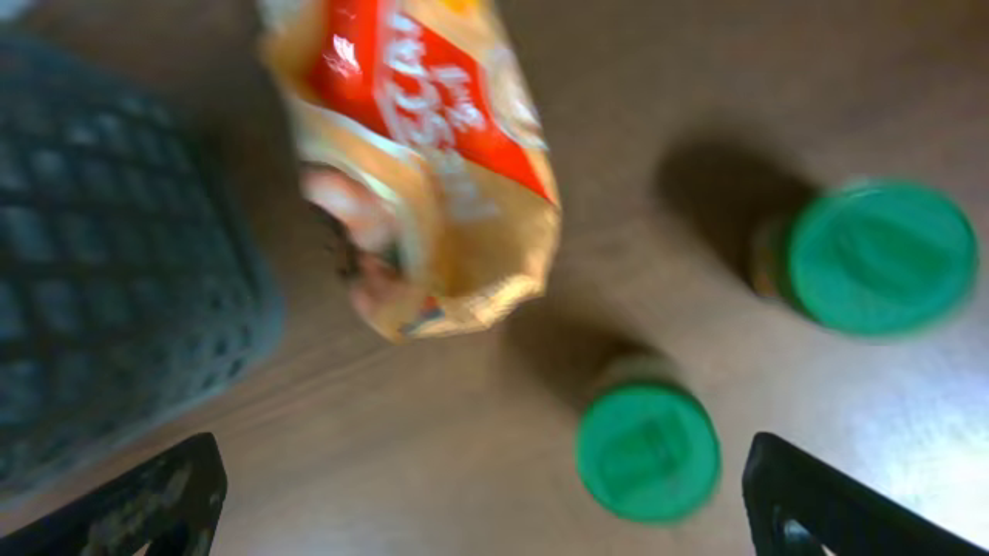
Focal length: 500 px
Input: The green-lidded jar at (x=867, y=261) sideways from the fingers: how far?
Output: 15.3 cm to the right
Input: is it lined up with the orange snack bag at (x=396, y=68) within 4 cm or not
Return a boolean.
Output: false
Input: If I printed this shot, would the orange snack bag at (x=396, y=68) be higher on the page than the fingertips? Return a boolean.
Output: true
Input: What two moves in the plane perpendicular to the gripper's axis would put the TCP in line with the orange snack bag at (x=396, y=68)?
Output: 4.1 cm to the left, then 6.3 cm up
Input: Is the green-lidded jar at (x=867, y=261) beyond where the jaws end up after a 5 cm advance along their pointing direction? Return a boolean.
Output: true
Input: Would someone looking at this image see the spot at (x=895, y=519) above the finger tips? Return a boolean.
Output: false
